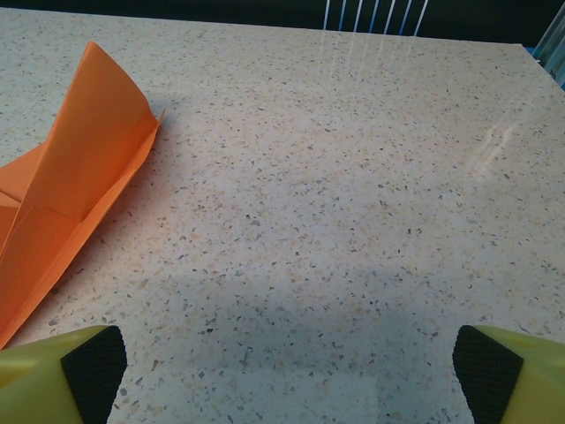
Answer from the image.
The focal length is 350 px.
How far sideways must you move the gripper to be aligned with the paper plane at 75,195? Reply in plain English. -> The left/right gap between the gripper fingers and the paper plane at 75,195 measures 11.6 cm to the left.
What's the z-distance of the paper plane at 75,195 from the camera? Reply in plain English. -> From where the picture was taken, the paper plane at 75,195 is about 18.8 cm away.
